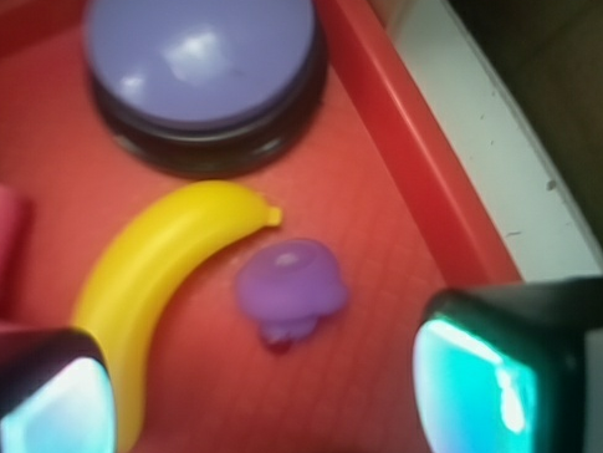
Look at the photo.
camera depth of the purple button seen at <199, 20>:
4.6 in
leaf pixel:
Not in the image
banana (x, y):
<157, 283>
